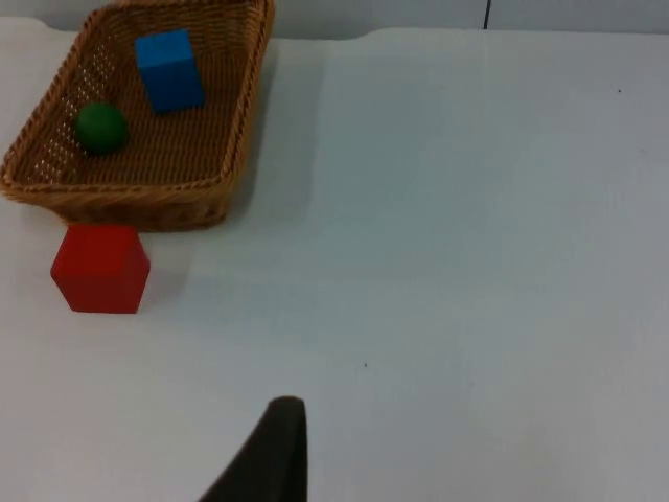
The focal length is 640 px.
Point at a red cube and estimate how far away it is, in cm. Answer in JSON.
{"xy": [100, 267], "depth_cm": 44.7}
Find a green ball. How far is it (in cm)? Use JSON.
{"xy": [100, 126], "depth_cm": 55.6}
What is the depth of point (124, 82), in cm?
65.6
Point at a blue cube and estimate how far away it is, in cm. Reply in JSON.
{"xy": [165, 60], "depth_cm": 57.5}
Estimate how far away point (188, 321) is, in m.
0.474
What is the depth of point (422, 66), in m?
0.681
